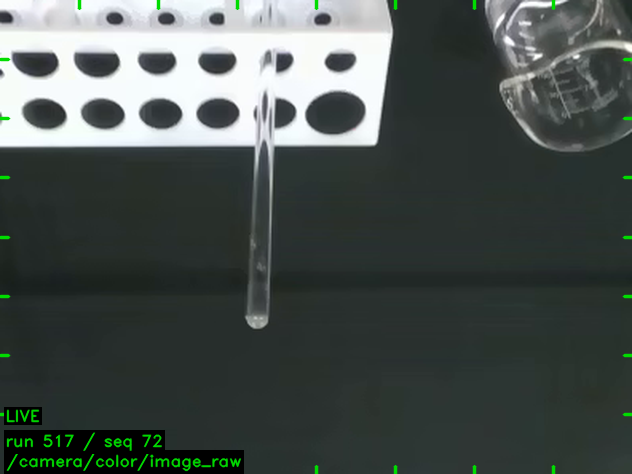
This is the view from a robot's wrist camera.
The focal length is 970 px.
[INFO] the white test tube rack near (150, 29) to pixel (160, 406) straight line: 44.6 cm
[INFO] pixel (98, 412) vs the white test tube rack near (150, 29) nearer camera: The white test tube rack near (150, 29)
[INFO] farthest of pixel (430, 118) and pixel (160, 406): Pixel (160, 406)
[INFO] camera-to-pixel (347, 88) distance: 47.6 cm
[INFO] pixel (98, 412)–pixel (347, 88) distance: 45.5 cm
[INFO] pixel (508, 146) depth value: 63.1 cm
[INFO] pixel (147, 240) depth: 67.2 cm
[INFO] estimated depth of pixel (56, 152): 60.8 cm
